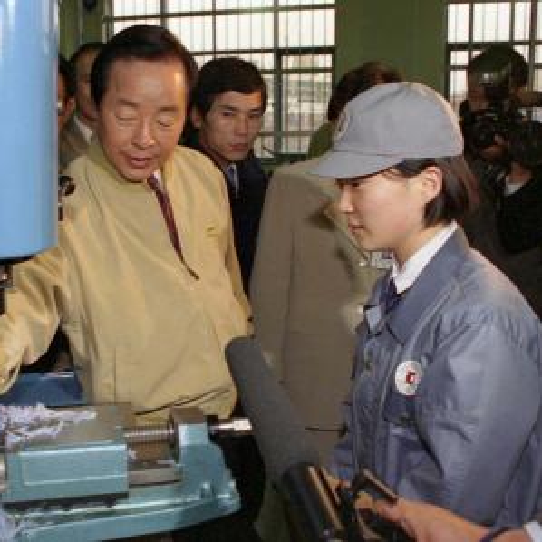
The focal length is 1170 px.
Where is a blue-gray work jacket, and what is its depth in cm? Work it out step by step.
Pixel: (454, 394)
Endpoints: (446, 241), (468, 517)
Span in pixels = √((468 − 446)² + (517 − 241)²) = 277 px
Real span ≈ 48.1 cm
Depth = focal length × real span / span in pixels = 1170 × 48.1 / 277 = 203.2 cm
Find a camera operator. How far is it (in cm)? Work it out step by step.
Pixel: (493, 162)
Endpoints: (486, 49), (537, 314)
Span in pixels = √((537 − 486)² + (314 − 49)²) = 270 px
Real span ≈ 82.4 cm
Depth = focal length × real span / span in pixels = 1170 × 82.4 / 270 = 357.1 cm
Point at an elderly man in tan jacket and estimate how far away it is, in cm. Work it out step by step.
Pixel: (135, 251)
Endpoints: (116, 399), (160, 29)
Span in pixels = √((160 − 116)² + (399 − 29)²) = 373 px
Real span ≈ 79.5 cm
Depth = focal length × real span / span in pixels = 1170 × 79.5 / 373 = 249.4 cm
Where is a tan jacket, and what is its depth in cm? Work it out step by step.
Pixel: (309, 294)
Endpoints: (298, 164), (323, 450)
Span in pixels = √((323 − 298)² + (450 − 164)²) = 287 px
Real span ≈ 72.4 cm
Depth = focal length × real span / span in pixels = 1170 × 72.4 / 287 = 295.1 cm
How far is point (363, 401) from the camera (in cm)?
219.4
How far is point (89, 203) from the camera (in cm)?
252.3
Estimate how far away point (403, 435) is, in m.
2.099
